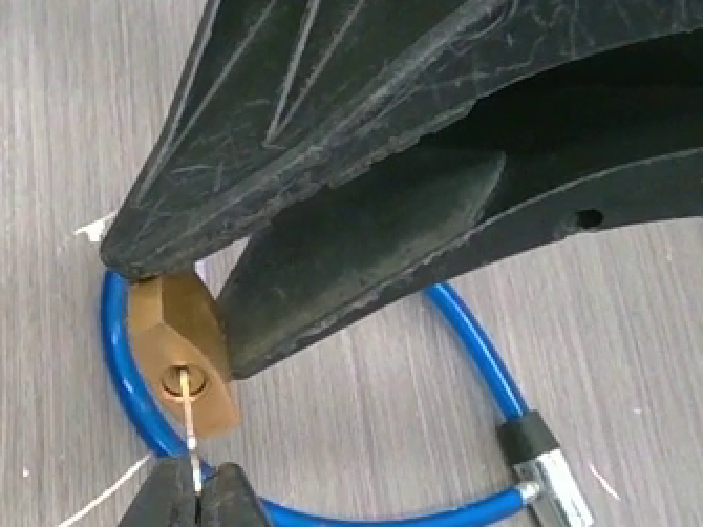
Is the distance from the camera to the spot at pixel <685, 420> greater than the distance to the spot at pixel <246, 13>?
Yes.
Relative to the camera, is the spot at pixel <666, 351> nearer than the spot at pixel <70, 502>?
No.
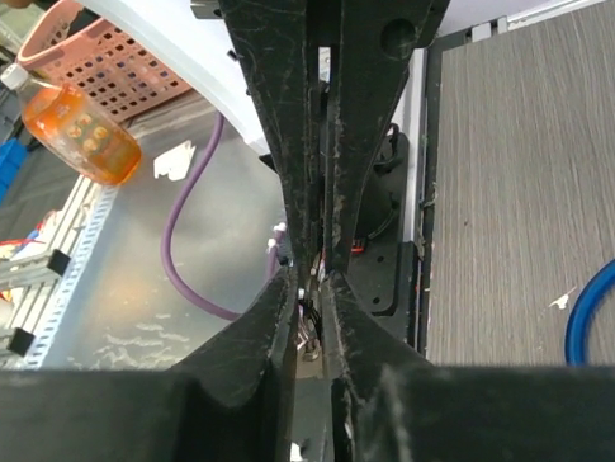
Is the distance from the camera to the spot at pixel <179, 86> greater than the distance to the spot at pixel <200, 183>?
Yes.
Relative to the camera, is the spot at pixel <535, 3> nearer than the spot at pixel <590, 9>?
No.
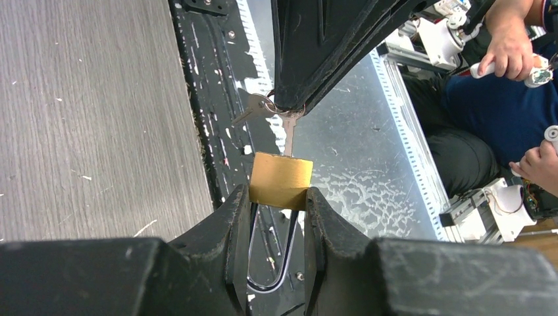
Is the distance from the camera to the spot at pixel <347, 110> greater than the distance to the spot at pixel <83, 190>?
Yes.
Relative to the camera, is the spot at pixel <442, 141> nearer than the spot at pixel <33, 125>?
No.
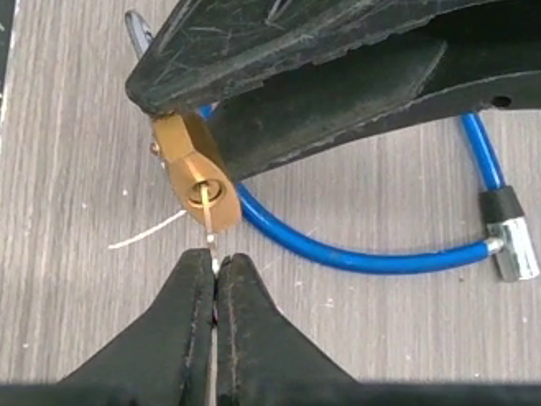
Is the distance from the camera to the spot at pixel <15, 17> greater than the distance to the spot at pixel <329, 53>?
Yes.
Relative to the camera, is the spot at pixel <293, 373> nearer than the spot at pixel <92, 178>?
Yes.
